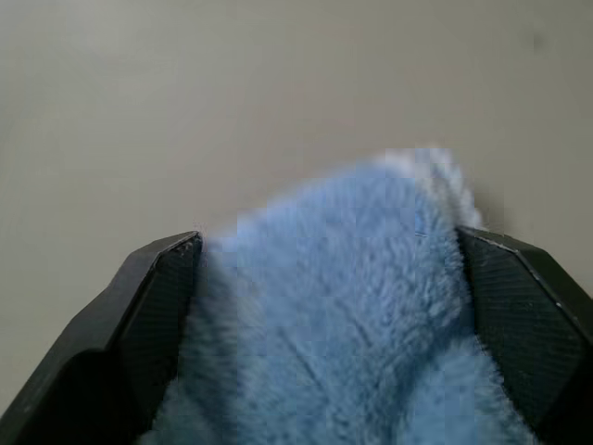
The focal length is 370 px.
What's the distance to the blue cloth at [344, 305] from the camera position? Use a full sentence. The camera is separated from the blue cloth at [344, 305] by 80 mm.
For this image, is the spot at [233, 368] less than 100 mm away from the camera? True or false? true
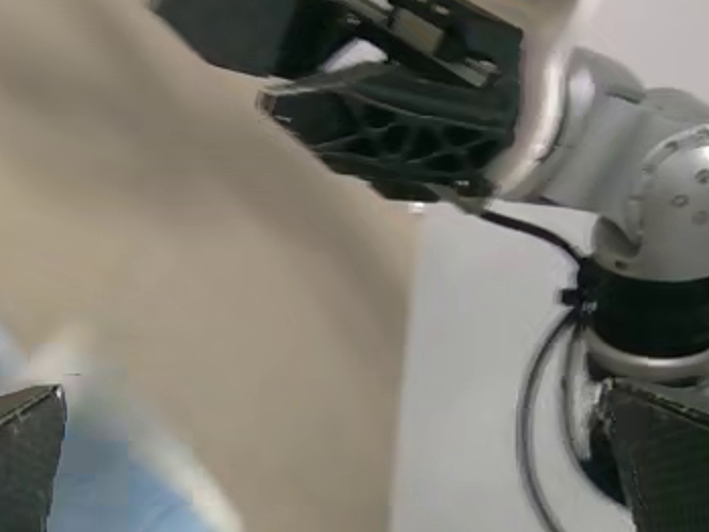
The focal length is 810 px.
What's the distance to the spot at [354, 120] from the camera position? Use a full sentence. The camera is separated from the spot at [354, 120] by 203 mm.
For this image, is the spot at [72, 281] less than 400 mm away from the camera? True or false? true
